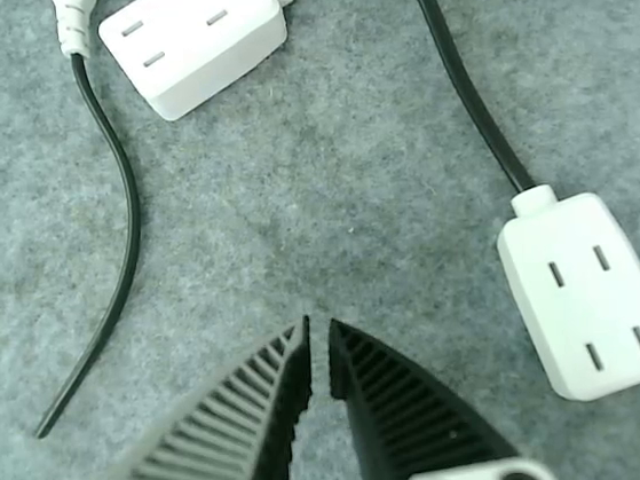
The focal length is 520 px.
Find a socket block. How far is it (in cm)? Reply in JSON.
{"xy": [590, 296], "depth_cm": 13.2}
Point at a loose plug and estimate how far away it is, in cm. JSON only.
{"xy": [72, 4], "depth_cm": 17.5}
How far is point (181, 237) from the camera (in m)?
0.171
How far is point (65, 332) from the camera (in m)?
0.166
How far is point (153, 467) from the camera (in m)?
0.079
